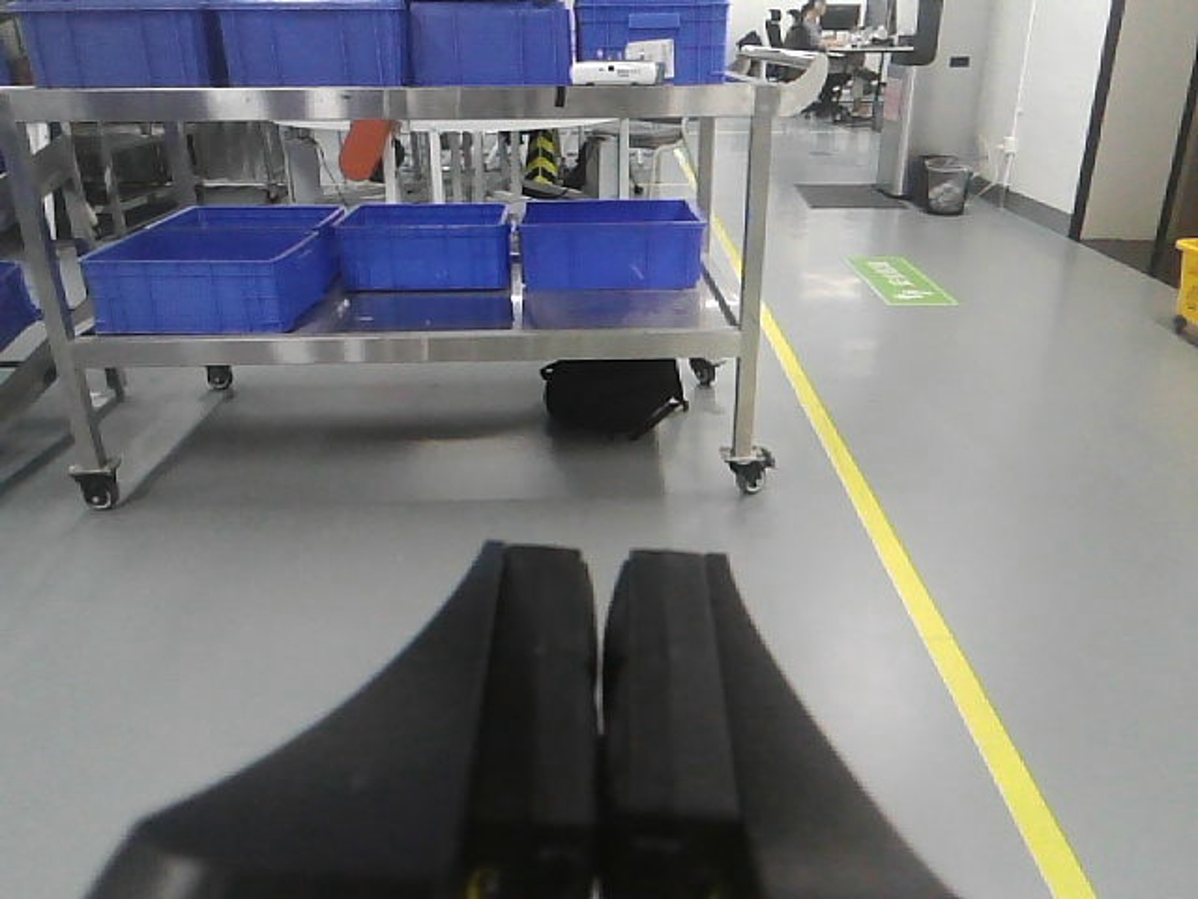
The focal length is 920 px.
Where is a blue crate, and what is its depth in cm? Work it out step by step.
Location: (581, 244)
Edge pixels: (521, 245), (701, 245)
Apparent size = 701 - 521 = 180 px
True size ≈ 43.5 cm
Depth = focal length × true size / apparent size = 920 × 43.5 / 180 = 222.3 cm
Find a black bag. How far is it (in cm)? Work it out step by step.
Location: (613, 397)
Edge pixels: (545, 399), (684, 399)
Apparent size = 684 - 545 = 139 px
True size ≈ 36.8 cm
Depth = focal length × true size / apparent size = 920 × 36.8 / 139 = 243.6 cm
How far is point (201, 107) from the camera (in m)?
1.767
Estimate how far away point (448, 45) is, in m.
1.856
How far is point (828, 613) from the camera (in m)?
1.641
